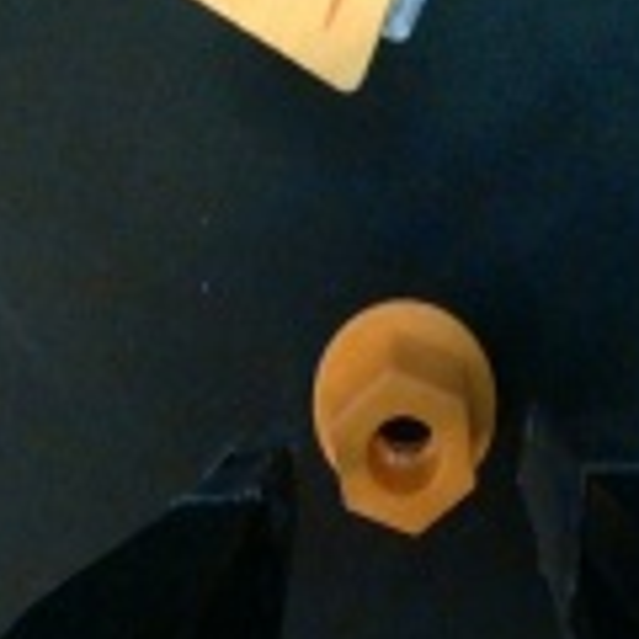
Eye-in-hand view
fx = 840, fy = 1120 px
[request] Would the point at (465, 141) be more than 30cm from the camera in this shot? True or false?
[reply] False.
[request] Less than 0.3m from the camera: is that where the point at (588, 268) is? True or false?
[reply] True.
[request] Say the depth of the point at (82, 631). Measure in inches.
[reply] 3.4in.
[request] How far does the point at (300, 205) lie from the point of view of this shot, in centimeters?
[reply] 15.0cm.
